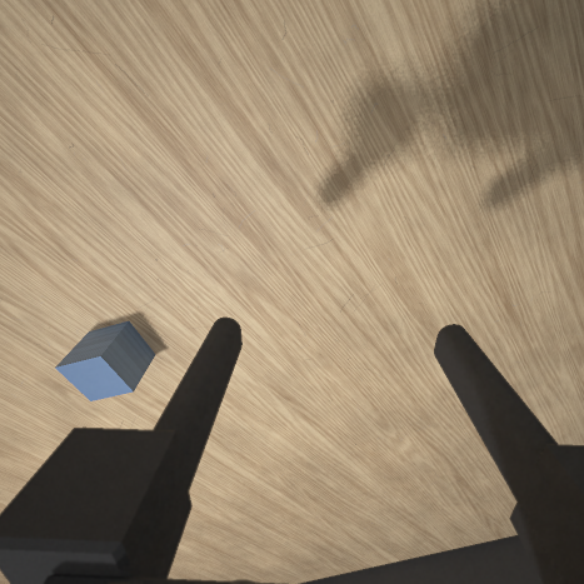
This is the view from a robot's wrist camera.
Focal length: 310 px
lateral offset of the cube at (108, 362) from the gripper fingers? 136 mm to the left.
How far left or right of the fingertips is the spot at pixel (388, 464)? 68 mm to the right.
After a 31 mm push forward along its pointing axis, is the end effector still shy of the cube at (108, 362)? Yep.
Along the approach vector, what's the offset from the TCP to the spot at pixel (388, 464)? 115 mm.
With depth held fixed, what translation aligns the gripper with the spot at pixel (1, 74)? 152 mm to the left / 93 mm up.
